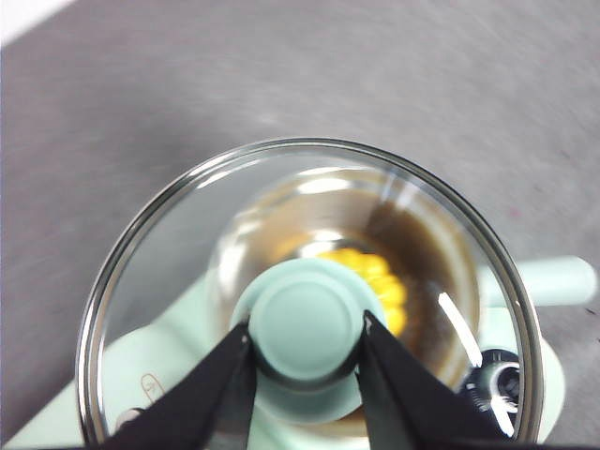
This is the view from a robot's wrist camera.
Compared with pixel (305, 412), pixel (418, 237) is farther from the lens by 6 cm.
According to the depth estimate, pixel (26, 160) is 42 cm from the camera.
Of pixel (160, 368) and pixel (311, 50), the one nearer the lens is pixel (160, 368).
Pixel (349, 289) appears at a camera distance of 12 cm.
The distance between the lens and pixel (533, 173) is 43 cm.
